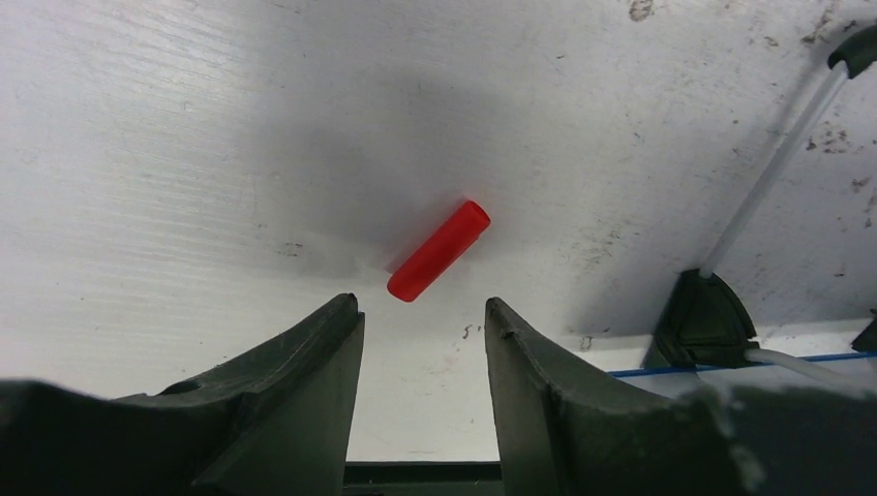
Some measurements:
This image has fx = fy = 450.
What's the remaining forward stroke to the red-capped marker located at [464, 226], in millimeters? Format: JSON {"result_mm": 20}
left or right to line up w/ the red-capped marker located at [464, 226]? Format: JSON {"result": "right"}
